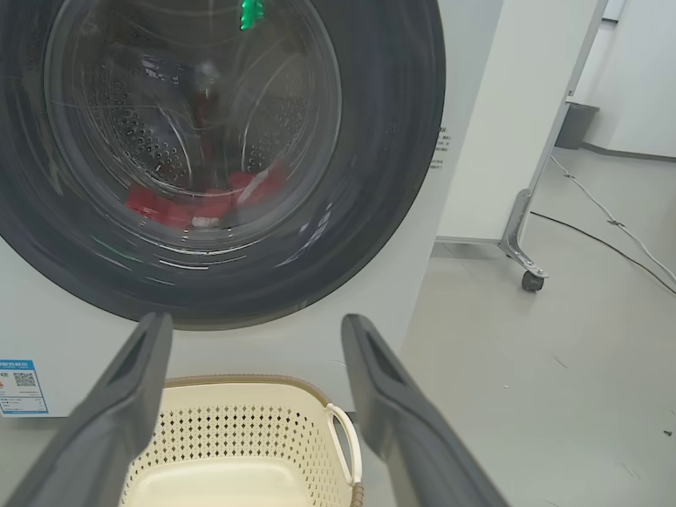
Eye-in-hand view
1. Please tell me the depth of the surface at column 456, row 50 as seen from the camera.
430 millimeters
2. Give the depth of the surface at column 543, row 92 relative to the camera.
1076 millimeters
3. Give me the depth of the surface at column 283, row 37.
410 millimeters
4. Distance from camera: which is greater, the surface at column 265, row 390 or the surface at column 551, row 195?
the surface at column 551, row 195
5. whether the surface at column 597, row 66 is farther from the viewer than the surface at column 603, row 201
yep
